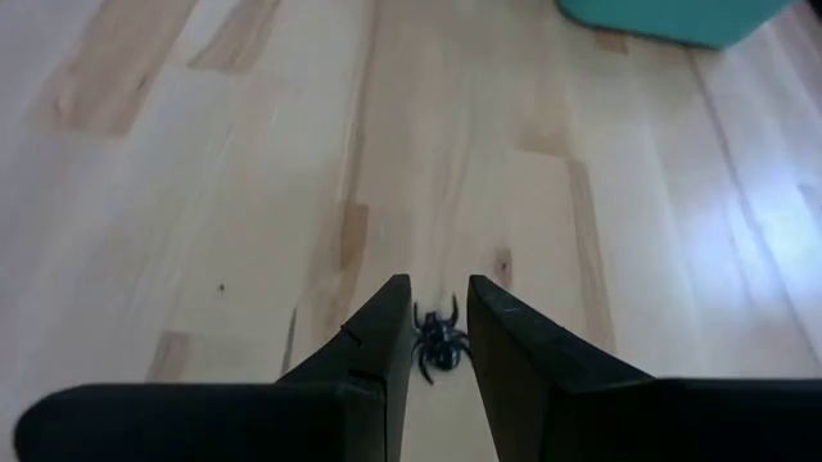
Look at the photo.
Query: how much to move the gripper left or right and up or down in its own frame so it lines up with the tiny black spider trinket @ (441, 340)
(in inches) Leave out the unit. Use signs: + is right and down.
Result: [0.1, 1.5]
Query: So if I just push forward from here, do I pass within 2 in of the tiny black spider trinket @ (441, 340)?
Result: Yep.
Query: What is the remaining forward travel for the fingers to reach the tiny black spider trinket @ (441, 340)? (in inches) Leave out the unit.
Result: 1.4
